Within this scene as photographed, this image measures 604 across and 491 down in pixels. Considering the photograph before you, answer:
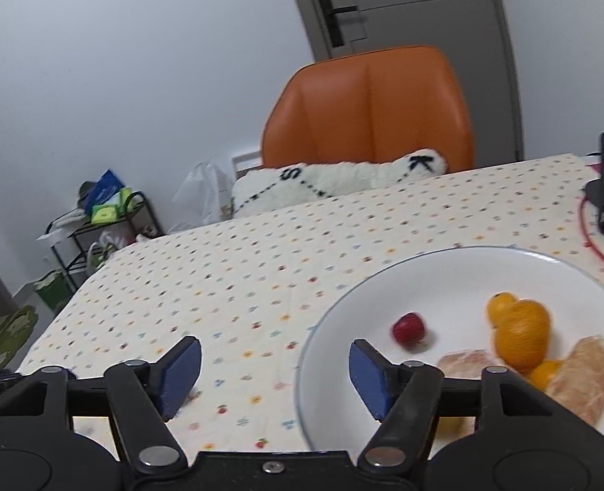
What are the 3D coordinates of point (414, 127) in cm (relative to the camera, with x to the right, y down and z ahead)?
(22.5, -23.3, 71.8)

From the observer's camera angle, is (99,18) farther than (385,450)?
Yes

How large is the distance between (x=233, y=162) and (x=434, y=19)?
114.0 centimetres

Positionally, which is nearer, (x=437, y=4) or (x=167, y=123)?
(x=437, y=4)

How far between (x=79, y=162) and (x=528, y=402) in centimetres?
224.7

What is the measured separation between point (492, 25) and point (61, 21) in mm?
2073

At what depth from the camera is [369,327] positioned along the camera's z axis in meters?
0.262

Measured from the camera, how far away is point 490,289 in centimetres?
25.9

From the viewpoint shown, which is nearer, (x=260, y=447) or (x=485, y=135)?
(x=260, y=447)

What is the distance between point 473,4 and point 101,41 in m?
1.731

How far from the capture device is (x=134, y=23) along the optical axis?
4.833 ft

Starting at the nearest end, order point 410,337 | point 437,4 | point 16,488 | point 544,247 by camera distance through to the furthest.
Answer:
point 16,488, point 410,337, point 544,247, point 437,4

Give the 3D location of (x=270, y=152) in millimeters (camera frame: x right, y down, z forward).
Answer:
(-70, -211, 861)

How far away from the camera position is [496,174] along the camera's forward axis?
0.455m

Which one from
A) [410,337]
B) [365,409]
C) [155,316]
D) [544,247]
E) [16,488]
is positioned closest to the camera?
[16,488]

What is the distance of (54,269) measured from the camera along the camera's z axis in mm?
1975

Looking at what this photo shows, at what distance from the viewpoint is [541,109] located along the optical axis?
51.31 inches

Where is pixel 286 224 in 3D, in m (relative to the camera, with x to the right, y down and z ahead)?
(-0.020, -0.027, 0.492)

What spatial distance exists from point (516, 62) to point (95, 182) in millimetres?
2179

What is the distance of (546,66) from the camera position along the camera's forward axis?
1138 mm

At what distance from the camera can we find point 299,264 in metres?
0.398

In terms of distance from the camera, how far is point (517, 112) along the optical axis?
152.5 cm

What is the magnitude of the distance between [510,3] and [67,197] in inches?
98.73
